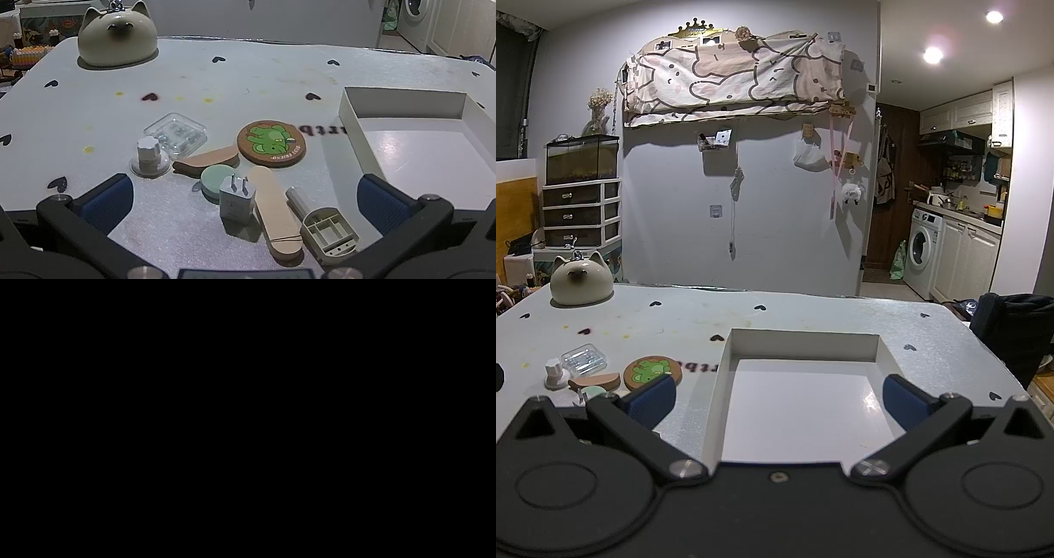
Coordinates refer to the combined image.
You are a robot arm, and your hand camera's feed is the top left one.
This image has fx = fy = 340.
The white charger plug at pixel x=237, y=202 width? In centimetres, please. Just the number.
3.8
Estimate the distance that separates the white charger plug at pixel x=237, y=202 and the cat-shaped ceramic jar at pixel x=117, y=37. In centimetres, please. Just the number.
44.8
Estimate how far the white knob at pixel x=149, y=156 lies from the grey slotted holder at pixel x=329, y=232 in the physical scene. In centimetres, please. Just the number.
23.5
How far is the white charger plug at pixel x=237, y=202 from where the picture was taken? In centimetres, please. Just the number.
34.4
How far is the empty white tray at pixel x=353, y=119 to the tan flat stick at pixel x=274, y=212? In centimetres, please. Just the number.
19.8
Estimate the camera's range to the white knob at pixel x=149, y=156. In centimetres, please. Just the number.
41.4
